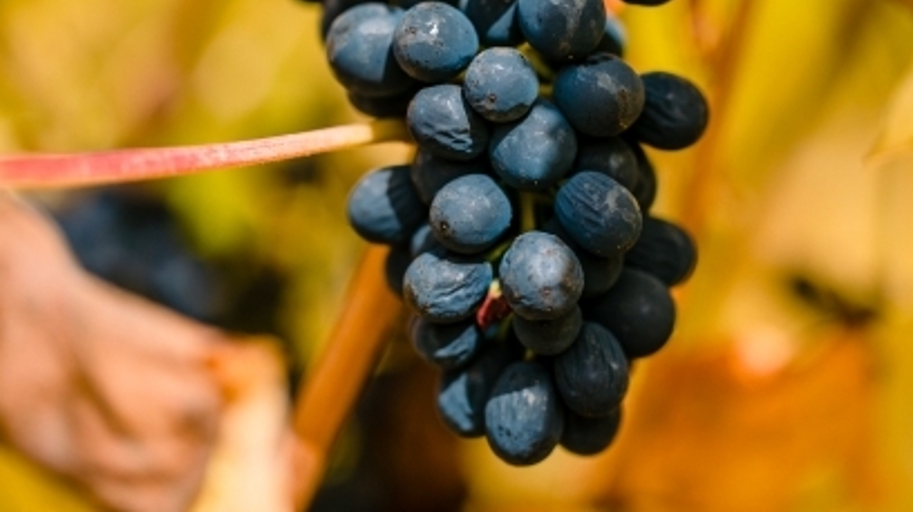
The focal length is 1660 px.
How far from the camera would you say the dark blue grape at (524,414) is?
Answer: Approximately 27.5 cm.
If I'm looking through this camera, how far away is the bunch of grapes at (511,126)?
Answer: Roughly 27.1 cm from the viewpoint.
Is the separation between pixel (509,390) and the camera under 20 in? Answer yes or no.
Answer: yes
